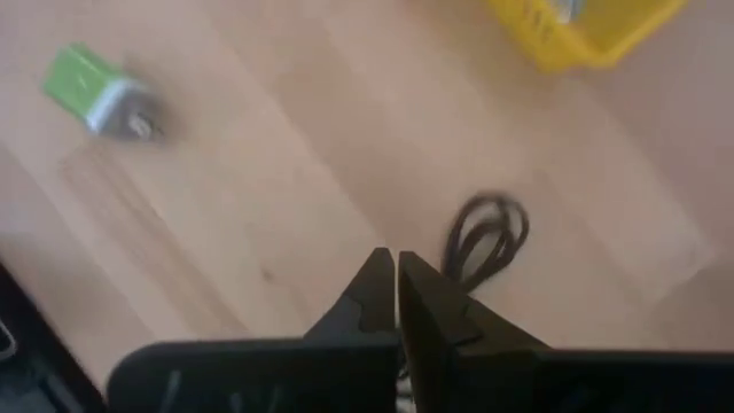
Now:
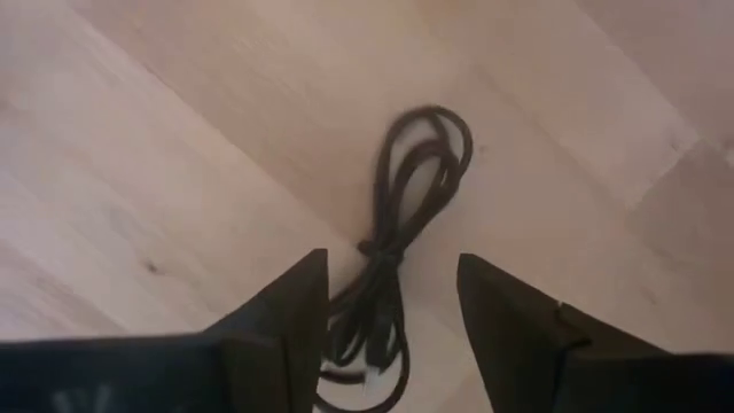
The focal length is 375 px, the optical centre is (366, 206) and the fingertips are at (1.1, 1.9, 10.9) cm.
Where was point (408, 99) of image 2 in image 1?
[484, 184]
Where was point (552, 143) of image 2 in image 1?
[592, 240]
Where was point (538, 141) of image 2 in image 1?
[581, 236]
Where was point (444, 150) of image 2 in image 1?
[504, 230]
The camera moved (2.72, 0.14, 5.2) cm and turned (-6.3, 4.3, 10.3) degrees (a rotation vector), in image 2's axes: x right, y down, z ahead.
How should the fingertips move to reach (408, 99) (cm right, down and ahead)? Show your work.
In image 1: (484, 184)
Lens distortion: small
Corrected for the turn = (484, 184) rotated by (6.3, -4.3, -10.3) degrees = (446, 125)
Disparity in x = 446 - 408 = 38 px
Pixels from centre = 446 - 366 = 80 px
Depth = (focal length × move right - pixels from centre × move ahead) / disparity = (375 × 2.72 - 80 × 5.2) / 38 = (1020 - 416) / 38 = 604 / 38 = 15.9 cm
Right of the camera = (x - centre x) × depth / focal length = (408 - 366) × 15.9 / 375 = 1.8 cm
Down from the camera = (y - centre y) × depth / focal length = (99 - 206) × 15.9 / 375 = -4.5 cm
Offset = (right, down, depth) - fingertips = (1.8, -4.5, 15.9) - (1.1, 1.9, 10.9) = (0.7, -6.4, 5.0) cm
Between the fingers? no
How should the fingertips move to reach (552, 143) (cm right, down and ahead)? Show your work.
In image 1: (592, 240)
Lens distortion: small
Corrected for the turn = (592, 240) rotated by (6.3, -4.3, -10.3) degrees = (554, 161)
Disparity in y = 161 - 143 = 18 px
Pixels from centre = 161 - 206 = -45 px
Depth = (focal length × move down - pixels from centre × move ahead) / disparity = (375 × 0.14 - (-45) × 5.2) / 18 = (52.5 - (-234)) / 18 = 286.5 / 18 = 15.9 cm
Right of the camera = (x - centre x) × depth / focal length = (552 - 366) × 15.9 / 375 = 7.9 cm
Down from the camera = (y - centre y) × depth / focal length = (143 - 206) × 15.9 / 375 = -2.7 cm
Offset = (right, down, depth) - fingertips = (7.9, -2.7, 15.9) - (1.1, 1.9, 10.9) = (6.8, -4.6, 5.0) cm
Between the fingers? no
